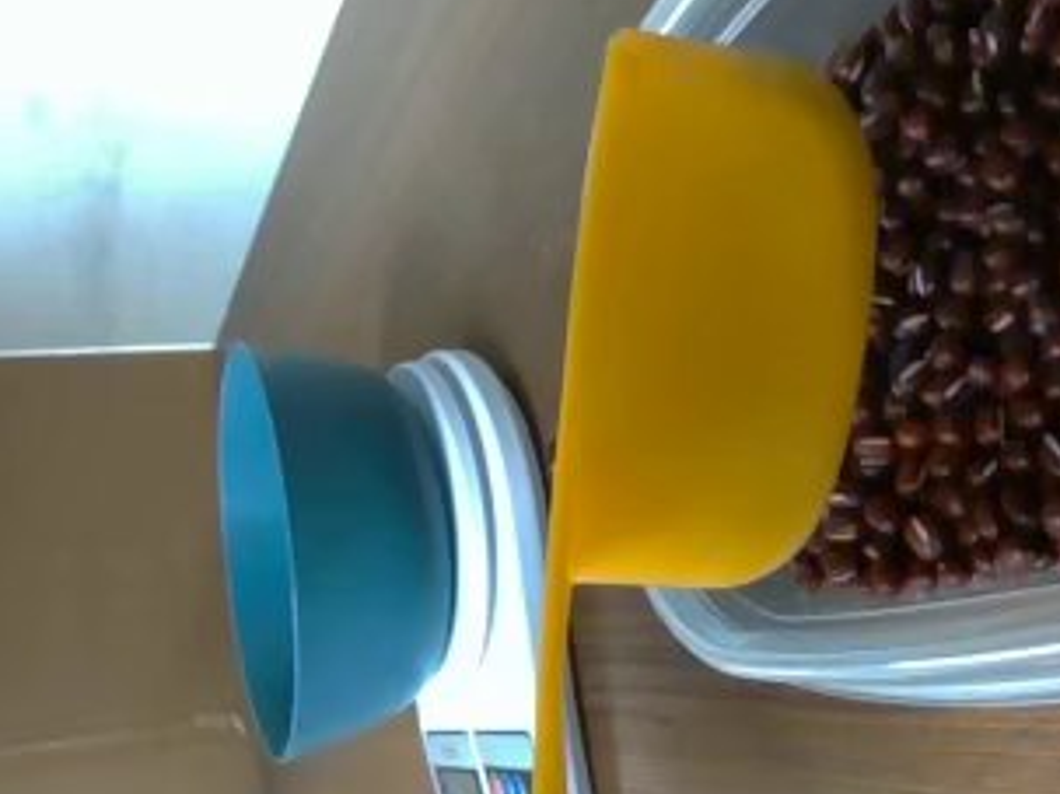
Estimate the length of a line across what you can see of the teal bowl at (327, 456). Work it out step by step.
Physical size ≈ 14.1 cm
Edge pixels: (321, 361), (355, 733)
Size in pixels = √((355 − 321)² + (733 − 361)²) = 374 px
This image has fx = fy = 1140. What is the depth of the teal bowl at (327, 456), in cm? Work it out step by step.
Distance from the camera = focal length × physical size ÷ size in pixels = 1140 × 14.1 ÷ 374 = 43.0 cm
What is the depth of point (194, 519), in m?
1.241
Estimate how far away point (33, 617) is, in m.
1.148
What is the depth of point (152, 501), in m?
1.225
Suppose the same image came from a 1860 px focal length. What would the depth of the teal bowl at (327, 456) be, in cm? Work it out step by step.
Distance from the camera = focal length × physical size ÷ size in pixels = 1860 × 14.1 ÷ 374 = 70.1 cm
